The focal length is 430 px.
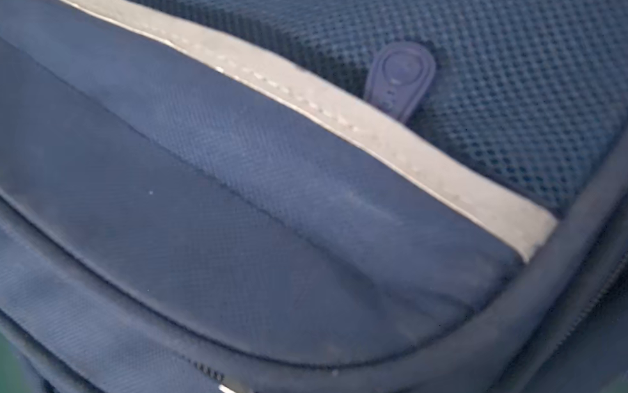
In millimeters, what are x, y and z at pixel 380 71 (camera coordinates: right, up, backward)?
(13, 25, -95)

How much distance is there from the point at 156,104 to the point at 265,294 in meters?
0.05

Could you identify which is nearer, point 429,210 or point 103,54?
point 429,210

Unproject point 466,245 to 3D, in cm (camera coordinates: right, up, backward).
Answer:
(2.7, -0.9, -8.5)

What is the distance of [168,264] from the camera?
90 millimetres

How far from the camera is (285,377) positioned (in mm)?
83

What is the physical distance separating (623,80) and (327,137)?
54mm

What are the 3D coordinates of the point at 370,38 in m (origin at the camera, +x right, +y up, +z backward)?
(0.011, 0.033, -0.100)

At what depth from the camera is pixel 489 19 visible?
0.10 metres

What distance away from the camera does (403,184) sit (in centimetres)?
8.7

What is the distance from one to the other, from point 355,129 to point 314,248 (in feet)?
0.08

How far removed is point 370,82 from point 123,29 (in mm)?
66

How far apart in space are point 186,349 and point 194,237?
0.075 ft

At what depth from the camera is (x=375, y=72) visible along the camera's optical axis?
0.313ft

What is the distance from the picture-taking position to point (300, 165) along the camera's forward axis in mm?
91

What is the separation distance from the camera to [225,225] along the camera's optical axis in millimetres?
96

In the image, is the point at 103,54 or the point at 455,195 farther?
the point at 103,54

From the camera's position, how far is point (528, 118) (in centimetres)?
9.0

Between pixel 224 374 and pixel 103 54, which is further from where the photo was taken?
pixel 103 54

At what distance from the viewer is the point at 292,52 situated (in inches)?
4.03

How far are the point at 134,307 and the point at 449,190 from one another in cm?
6.7
